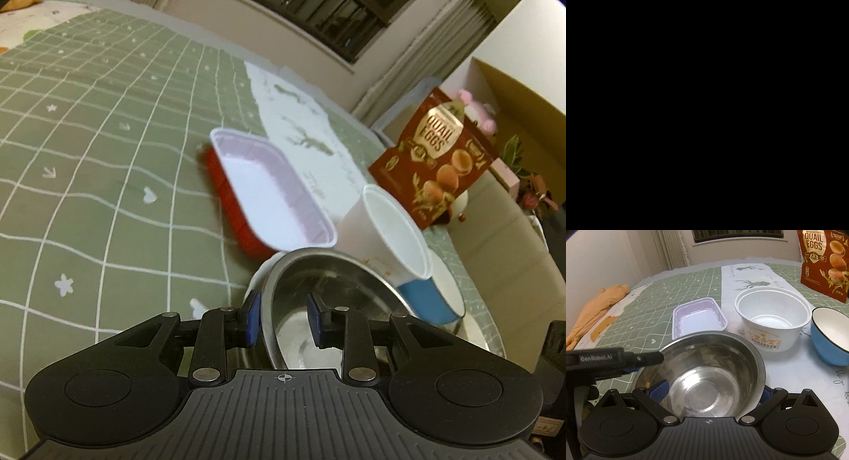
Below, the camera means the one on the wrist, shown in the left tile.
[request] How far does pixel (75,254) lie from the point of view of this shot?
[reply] 5.4 in
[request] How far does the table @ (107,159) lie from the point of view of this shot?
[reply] 7.8 in
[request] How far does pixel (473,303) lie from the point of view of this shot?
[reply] 24.8 in
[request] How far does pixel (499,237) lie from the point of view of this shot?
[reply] 28.7 in
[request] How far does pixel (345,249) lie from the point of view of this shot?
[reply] 12.4 in
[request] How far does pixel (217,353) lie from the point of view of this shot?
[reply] 2.8 in
